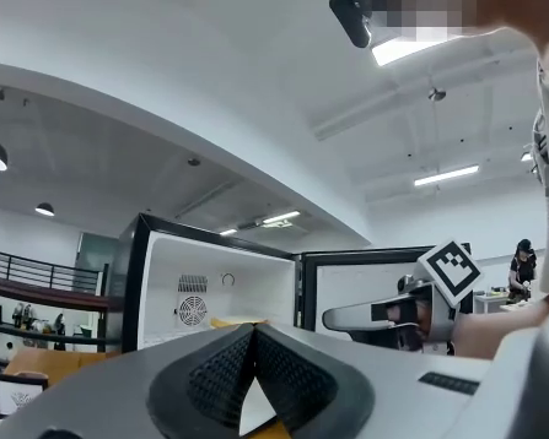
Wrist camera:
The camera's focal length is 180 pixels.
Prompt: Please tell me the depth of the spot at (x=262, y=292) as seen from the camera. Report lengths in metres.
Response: ~0.521 m

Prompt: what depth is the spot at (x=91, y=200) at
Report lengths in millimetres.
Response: ~3321 mm

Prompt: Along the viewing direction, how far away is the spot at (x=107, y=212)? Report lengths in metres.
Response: ~3.856 m

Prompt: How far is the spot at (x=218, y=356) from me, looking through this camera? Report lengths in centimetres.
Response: ~6.6 cm

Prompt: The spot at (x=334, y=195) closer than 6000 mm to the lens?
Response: yes

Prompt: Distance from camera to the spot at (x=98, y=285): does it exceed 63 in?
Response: yes

